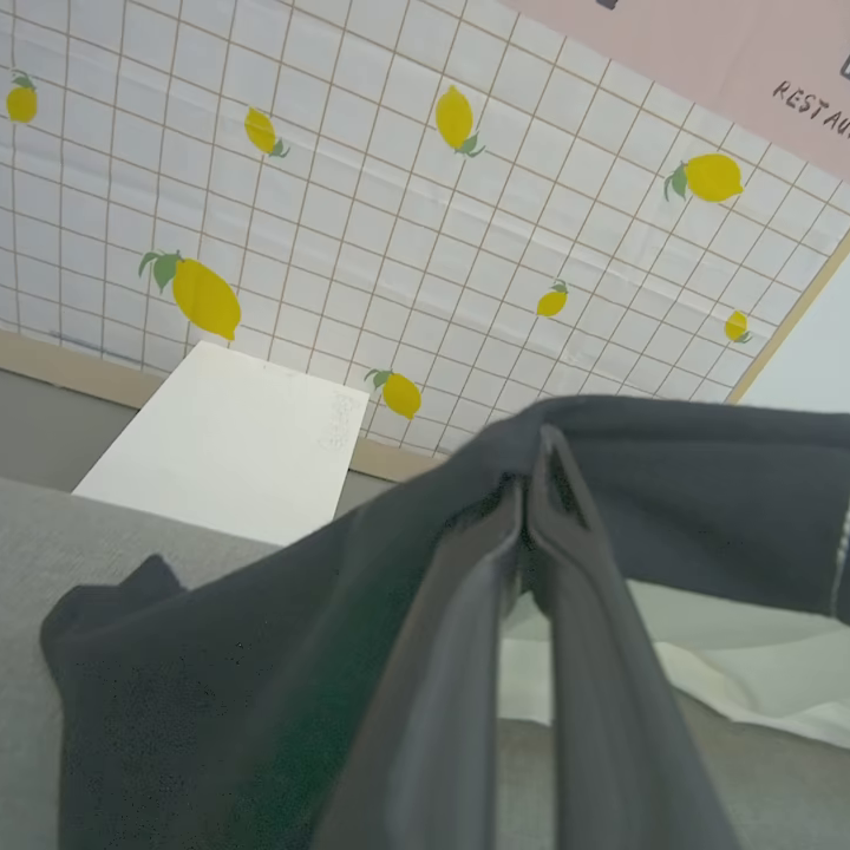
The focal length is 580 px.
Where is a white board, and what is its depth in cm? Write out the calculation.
Location: (227, 436)
Edge pixels: (136, 414), (344, 478)
Size in the image = sqrt((344 - 136)**2 + (478 - 414)**2) = 218 px
Real size ~ 22.6 cm
Depth = focal length * real size / size in the image = 580 * 22.6 / 218 = 60.1 cm
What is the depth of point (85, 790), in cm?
16.9
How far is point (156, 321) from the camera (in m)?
0.701
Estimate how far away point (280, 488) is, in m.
0.590
